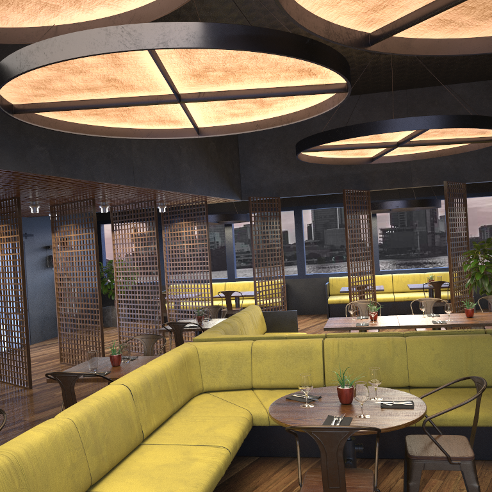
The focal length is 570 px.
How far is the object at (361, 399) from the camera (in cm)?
344.1
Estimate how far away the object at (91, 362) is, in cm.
525.9
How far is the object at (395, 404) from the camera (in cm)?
363.7
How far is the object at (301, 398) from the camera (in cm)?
390.7
